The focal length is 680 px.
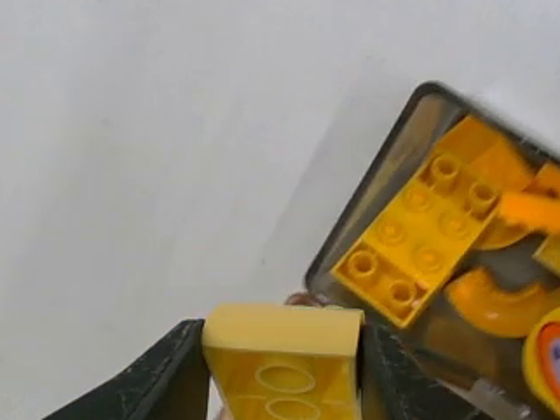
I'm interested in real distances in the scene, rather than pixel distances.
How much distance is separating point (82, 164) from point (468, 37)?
19.2 cm

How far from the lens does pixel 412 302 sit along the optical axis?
0.226m

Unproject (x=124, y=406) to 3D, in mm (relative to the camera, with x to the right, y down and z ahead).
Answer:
(-22, 28, 95)

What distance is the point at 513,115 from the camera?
0.253 meters

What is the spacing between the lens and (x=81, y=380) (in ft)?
1.202

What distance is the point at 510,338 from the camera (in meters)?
0.255

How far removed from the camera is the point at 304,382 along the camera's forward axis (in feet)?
0.463

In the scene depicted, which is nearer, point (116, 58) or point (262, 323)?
point (262, 323)

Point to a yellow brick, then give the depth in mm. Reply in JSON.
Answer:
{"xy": [292, 399], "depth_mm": 147}

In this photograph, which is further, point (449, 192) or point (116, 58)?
point (116, 58)

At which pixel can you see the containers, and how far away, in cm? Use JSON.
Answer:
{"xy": [334, 241], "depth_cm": 22.0}

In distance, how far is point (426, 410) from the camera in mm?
91

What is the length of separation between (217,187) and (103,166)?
6.3cm

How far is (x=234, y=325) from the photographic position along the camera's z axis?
137 mm

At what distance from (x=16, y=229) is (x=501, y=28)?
0.260 m

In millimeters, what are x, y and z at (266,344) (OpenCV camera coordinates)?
(-3, 26, 133)

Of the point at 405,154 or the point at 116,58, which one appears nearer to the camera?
the point at 405,154

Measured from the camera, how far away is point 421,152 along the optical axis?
0.246m

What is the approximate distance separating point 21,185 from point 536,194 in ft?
0.835
